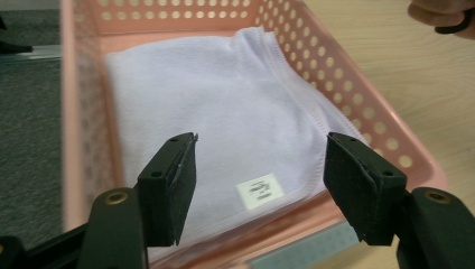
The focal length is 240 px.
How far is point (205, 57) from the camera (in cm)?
23.1
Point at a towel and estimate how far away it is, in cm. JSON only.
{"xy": [215, 86], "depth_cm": 21.7}
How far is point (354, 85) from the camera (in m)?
0.203
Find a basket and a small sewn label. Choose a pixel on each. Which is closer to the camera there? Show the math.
Basket: pixel (108, 25), depth ≈ 26.8 cm
Small sewn label: pixel (259, 191), depth ≈ 16.5 cm
Depths: 16.5 < 26.8
Closer to the camera: small sewn label
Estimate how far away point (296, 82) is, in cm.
23.8
